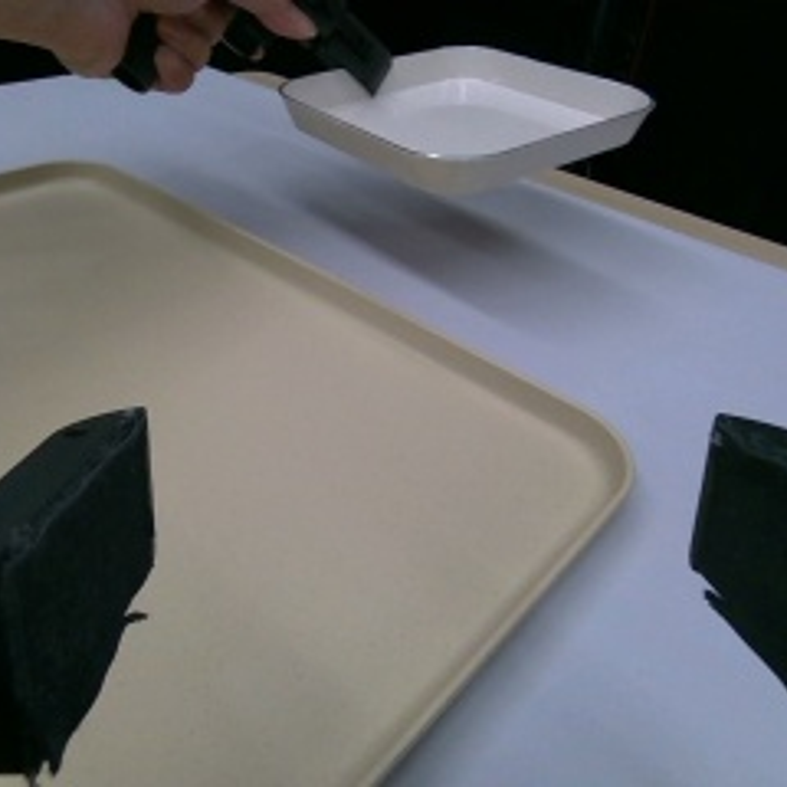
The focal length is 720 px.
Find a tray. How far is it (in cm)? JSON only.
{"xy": [483, 116], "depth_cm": 41.3}
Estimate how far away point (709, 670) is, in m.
0.202
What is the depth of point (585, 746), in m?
0.183
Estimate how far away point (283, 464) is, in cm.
25.4
